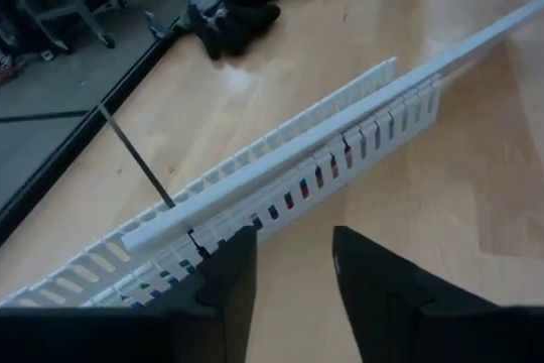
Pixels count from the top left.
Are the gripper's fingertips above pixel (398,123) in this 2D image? no
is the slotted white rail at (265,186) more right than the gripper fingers no
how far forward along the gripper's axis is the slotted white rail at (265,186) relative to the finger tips approx. 4.5 in
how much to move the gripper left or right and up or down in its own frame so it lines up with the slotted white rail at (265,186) left: 0.5 in / down: 0.9 in
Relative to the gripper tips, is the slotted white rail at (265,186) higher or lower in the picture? higher
